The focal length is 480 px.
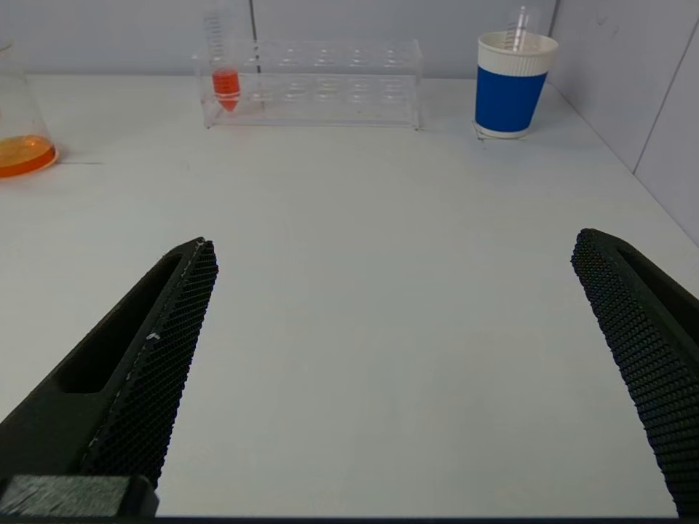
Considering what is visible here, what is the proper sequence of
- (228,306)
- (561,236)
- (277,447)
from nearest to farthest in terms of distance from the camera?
(277,447), (228,306), (561,236)

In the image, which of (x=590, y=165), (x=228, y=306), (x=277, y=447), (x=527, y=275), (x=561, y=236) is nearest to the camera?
(x=277, y=447)

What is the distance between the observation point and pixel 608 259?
107 mm

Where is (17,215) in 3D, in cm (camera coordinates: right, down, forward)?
(-27.2, -3.8, 39.2)

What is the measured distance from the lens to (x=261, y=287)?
32.1cm

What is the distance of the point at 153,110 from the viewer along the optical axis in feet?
1.865

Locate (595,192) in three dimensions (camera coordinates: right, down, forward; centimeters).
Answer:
(21.9, -6.2, 41.8)

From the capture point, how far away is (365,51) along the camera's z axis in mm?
650

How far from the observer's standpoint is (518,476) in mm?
218

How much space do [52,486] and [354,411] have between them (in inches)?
7.70

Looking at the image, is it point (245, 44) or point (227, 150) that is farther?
point (245, 44)

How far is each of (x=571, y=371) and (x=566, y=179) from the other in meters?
0.231

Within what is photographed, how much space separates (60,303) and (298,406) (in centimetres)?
18.1

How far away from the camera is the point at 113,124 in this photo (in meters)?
0.538

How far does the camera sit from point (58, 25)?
640 mm

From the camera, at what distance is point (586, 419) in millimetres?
240

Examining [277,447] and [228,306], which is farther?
[228,306]

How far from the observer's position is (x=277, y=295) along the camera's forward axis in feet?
1.032

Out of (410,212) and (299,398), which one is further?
(410,212)

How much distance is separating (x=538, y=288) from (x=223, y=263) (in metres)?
0.220

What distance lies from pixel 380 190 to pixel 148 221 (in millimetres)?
195

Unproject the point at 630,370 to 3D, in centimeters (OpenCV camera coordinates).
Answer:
(5.9, 2.3, 9.7)

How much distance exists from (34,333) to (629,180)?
0.490 metres
